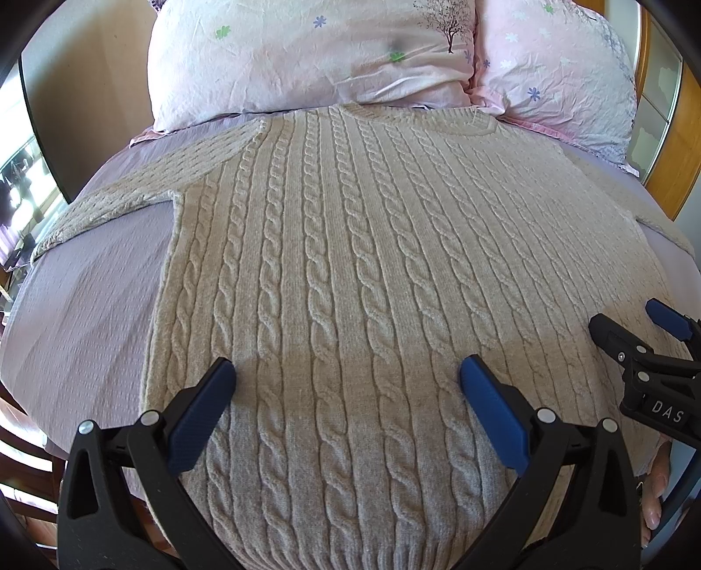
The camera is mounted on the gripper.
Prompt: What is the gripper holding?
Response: Nothing visible

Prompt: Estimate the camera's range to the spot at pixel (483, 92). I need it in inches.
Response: 12 inches

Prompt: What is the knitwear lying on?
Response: A bed with a lilac sheet

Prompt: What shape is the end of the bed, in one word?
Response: Rounded

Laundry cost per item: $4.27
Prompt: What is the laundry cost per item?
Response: The laundry cost is $4.27 per item.

